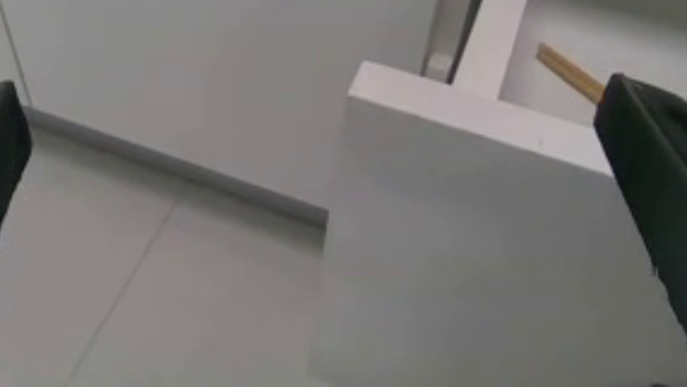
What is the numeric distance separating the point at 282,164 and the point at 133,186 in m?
0.21

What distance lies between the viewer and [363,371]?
375 mm

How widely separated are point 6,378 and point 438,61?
18.31 inches

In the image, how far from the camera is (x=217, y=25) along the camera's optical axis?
574 millimetres

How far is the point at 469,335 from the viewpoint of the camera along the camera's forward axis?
32.3 cm

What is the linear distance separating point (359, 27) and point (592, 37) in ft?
0.49

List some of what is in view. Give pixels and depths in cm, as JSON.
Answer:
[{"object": "drawer", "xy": [452, 203], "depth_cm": 26.4}]

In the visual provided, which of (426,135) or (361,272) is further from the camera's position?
(361,272)

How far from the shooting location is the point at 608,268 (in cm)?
26.8

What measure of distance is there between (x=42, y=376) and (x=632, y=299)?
56.2cm

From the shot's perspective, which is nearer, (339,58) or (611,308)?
(611,308)

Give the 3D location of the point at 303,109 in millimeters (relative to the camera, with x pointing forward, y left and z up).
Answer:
(614, 35, 67)

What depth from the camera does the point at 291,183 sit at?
0.69 metres

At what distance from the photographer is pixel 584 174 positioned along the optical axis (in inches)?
9.37

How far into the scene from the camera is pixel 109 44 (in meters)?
0.63

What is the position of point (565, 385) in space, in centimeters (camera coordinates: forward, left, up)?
(32.9, -8.6, -7.6)

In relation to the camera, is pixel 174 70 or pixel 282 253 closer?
pixel 174 70

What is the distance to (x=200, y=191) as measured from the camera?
0.81 metres
